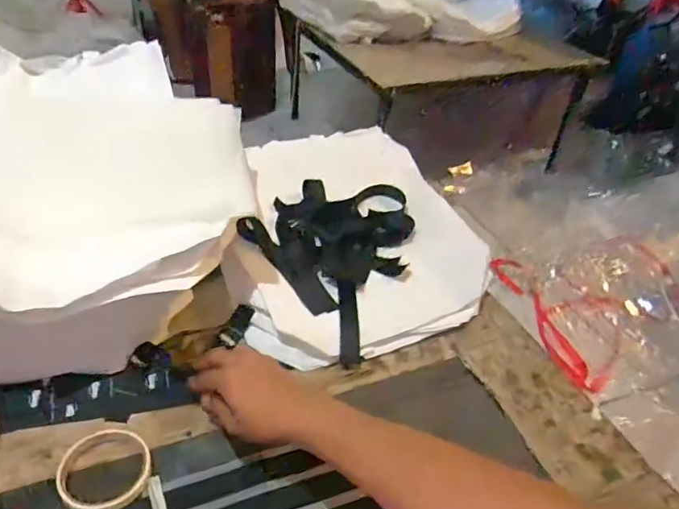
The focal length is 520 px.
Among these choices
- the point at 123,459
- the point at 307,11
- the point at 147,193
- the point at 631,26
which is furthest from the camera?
the point at 631,26

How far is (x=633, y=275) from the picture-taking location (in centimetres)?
129.4

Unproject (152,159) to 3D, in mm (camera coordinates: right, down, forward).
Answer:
(-251, -127, 698)

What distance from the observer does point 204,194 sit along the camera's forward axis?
0.65 meters

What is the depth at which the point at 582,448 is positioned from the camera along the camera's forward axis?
21.95 inches

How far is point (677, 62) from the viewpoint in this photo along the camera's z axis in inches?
85.33

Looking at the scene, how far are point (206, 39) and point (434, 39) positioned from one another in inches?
31.00

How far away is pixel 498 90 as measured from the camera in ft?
5.39

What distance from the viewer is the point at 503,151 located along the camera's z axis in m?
1.71

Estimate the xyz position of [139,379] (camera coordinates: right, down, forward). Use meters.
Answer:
(-0.230, 0.144, 0.584)

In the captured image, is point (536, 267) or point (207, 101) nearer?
point (207, 101)

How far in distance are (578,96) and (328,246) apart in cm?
134.1

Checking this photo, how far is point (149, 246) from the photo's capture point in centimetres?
57.1

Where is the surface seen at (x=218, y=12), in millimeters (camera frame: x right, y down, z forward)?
(-420, -830, 1837)

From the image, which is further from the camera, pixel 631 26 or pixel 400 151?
pixel 631 26

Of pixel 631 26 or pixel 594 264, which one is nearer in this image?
pixel 594 264

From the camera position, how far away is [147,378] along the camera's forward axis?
1.928 feet

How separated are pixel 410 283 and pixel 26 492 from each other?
1.640ft

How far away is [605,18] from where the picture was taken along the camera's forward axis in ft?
6.78

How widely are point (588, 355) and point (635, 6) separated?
147.0 cm

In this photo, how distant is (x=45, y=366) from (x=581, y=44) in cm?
224.4

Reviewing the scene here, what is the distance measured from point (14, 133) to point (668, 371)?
1259 millimetres

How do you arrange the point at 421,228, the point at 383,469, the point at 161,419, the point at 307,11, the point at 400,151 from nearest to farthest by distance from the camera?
the point at 383,469 → the point at 161,419 → the point at 421,228 → the point at 400,151 → the point at 307,11
